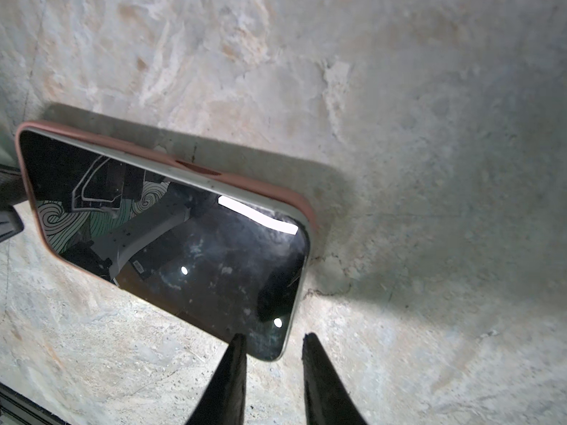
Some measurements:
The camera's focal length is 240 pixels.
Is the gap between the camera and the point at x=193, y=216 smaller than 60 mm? no
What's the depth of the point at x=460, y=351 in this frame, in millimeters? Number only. 104
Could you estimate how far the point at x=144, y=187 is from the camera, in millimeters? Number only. 101
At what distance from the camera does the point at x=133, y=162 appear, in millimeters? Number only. 98
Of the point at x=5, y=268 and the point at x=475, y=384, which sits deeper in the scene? point at x=5, y=268
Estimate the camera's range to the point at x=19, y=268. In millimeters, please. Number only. 169
